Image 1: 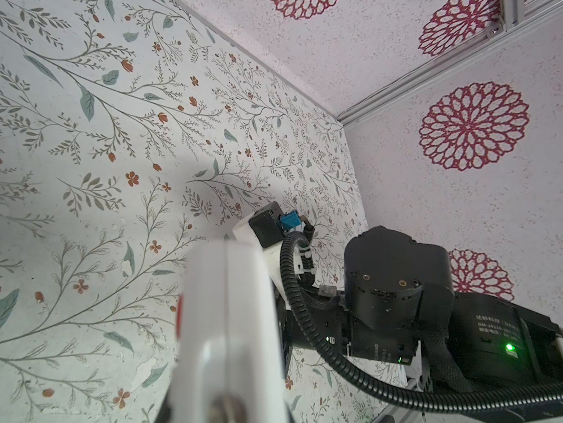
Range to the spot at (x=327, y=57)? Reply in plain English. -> The depth is 73.9 cm.
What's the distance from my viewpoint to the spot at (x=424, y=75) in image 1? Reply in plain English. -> The depth is 86.0 cm.
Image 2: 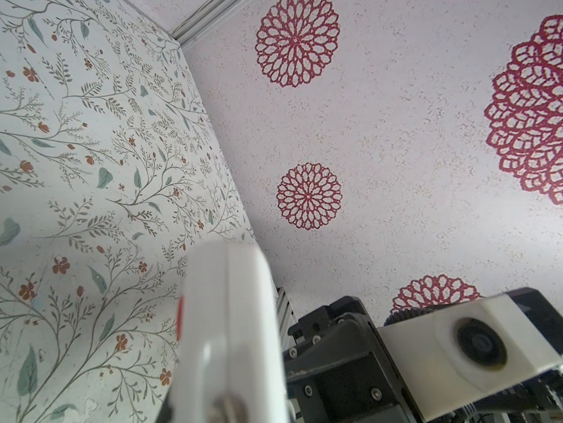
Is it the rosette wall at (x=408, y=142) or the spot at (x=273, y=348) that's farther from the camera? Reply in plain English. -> I'd go with the rosette wall at (x=408, y=142).
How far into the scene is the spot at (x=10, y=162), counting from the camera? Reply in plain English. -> The spot at (x=10, y=162) sits about 20.4 cm away.
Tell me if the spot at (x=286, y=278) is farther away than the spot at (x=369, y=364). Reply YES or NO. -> YES
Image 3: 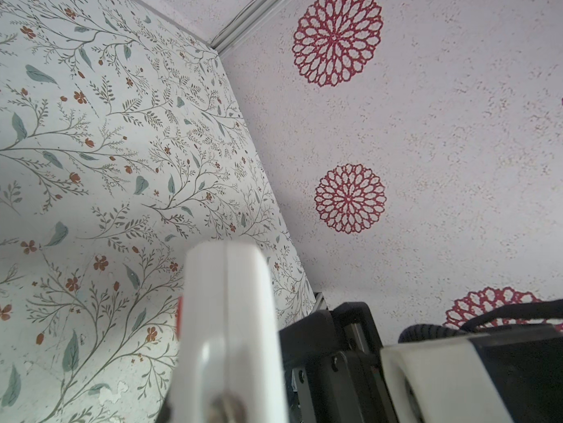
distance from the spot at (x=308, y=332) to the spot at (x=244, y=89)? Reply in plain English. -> About 77.4 cm.
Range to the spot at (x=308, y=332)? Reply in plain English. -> 16.1 cm from the camera.
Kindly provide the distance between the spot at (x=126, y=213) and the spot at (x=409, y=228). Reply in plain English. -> It comes to 65.3 cm.
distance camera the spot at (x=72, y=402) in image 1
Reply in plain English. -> Roughly 19.6 cm.
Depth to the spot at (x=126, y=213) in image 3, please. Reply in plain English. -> The spot at (x=126, y=213) in image 3 sits about 31.4 cm away.
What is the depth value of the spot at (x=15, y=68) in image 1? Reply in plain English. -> 22.1 cm, roughly.
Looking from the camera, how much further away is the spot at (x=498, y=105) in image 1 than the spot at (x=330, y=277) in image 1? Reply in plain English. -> It's 18.5 cm farther away.
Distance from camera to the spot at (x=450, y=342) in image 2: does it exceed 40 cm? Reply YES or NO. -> NO
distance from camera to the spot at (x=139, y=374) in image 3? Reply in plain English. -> Its depth is about 26.3 cm.
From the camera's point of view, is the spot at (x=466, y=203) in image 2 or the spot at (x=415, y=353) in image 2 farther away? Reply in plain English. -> The more distant is the spot at (x=466, y=203) in image 2.
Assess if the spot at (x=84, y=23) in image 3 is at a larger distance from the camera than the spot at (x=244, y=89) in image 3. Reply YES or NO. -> NO
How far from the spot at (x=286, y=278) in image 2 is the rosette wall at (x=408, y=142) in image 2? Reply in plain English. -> 45.2 cm
